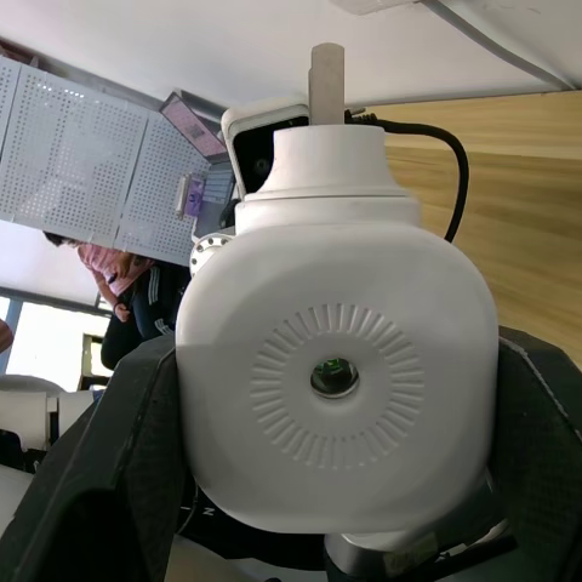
Compared to 0.038 metres, is the heater wider?
Yes.
Along the viewing direction, how far away is the heater? Measure in metres.
0.084
Need to know how long the heater is before moving on. Measure in metres.
0.096
